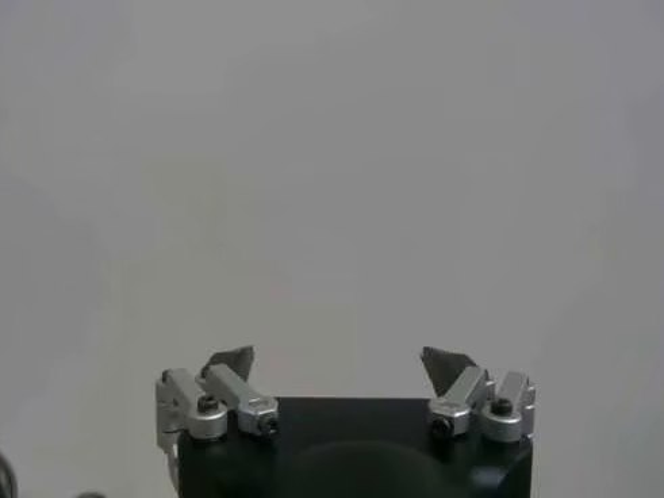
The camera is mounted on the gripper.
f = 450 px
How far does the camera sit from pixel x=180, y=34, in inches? 18.6
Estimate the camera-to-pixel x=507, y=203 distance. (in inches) 17.1
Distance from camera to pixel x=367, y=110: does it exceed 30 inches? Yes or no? no
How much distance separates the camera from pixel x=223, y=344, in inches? 19.1
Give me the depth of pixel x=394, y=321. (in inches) 17.4
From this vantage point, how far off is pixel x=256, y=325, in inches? 18.6
